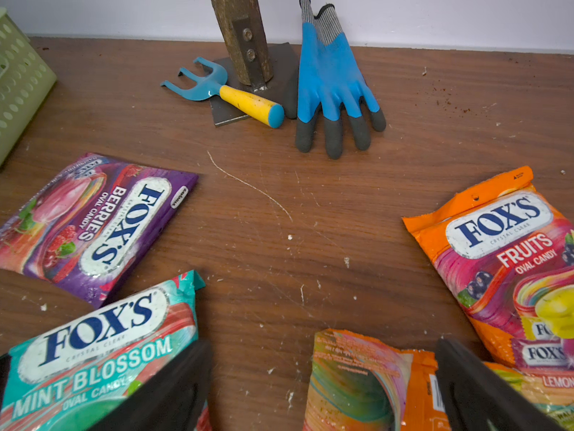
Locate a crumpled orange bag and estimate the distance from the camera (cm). (x=360, y=376), 15 cm
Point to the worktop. (x=293, y=209)
